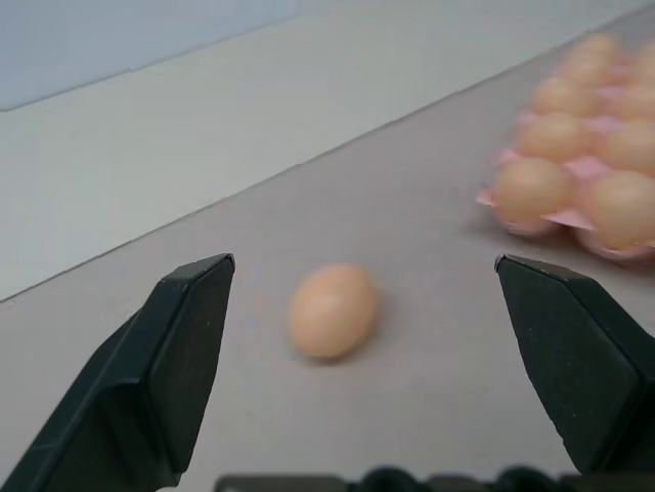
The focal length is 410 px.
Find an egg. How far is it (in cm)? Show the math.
Pixel: (333, 311)
Edge pixels: (335, 263), (335, 359)
Apparent size = 359 - 263 = 96 px
True size ≈ 4.4 cm
Depth = focal length · true size / apparent size = 410 · 4.4 / 96 = 18.8 cm
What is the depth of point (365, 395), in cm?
17.0
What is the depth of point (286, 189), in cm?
29.4
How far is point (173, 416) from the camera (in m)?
0.067
